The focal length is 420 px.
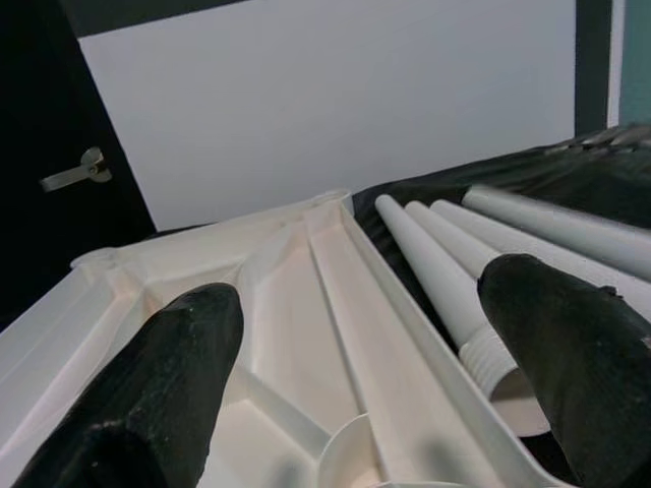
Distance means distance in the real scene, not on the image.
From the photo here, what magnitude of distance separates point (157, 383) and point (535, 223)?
1.222 ft

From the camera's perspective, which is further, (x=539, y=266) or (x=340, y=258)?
(x=340, y=258)

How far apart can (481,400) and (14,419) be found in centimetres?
28.2

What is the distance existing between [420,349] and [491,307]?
0.159m

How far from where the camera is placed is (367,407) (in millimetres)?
218

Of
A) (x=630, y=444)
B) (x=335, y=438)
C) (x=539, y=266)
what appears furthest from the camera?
(x=335, y=438)

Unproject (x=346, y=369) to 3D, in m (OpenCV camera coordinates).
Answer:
(0.008, 0.078, 0.260)

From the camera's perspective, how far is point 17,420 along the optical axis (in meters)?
0.258

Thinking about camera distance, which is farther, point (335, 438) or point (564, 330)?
point (335, 438)

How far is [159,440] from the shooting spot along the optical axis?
0.060 m

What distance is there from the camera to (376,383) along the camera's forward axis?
9.21 inches

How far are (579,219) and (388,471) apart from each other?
269 millimetres

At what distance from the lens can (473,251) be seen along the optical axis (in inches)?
13.10

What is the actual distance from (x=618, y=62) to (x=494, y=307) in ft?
2.731

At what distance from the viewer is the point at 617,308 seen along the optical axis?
0.231 ft

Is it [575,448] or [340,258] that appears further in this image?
[340,258]

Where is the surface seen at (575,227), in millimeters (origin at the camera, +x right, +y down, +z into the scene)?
(196, -15, 335)

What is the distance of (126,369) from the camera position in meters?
0.064

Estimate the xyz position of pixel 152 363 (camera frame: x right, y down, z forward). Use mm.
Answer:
(-29, 19, 65)

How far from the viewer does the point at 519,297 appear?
0.293 feet

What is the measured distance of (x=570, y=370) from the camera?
0.238 feet

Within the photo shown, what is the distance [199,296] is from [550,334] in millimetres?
71

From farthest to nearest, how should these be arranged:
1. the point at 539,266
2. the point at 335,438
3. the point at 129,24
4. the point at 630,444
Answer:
1. the point at 129,24
2. the point at 335,438
3. the point at 539,266
4. the point at 630,444
